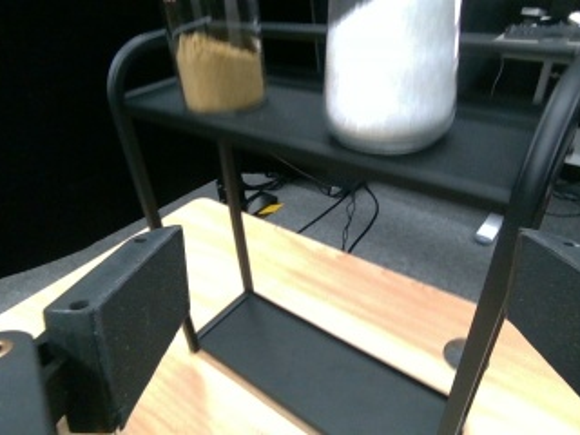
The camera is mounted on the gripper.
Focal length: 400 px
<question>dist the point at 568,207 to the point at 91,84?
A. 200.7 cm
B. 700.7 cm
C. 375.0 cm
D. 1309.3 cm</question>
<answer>A. 200.7 cm</answer>
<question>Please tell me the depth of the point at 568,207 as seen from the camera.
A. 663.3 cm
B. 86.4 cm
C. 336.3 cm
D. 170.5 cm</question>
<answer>D. 170.5 cm</answer>
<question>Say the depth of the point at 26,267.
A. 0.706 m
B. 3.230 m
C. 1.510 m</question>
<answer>C. 1.510 m</answer>
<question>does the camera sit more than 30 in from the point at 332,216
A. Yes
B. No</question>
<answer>A. Yes</answer>
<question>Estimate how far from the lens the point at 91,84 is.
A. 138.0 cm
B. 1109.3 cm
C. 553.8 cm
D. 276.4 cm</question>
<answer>A. 138.0 cm</answer>
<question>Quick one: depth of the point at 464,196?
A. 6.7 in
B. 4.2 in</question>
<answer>A. 6.7 in</answer>
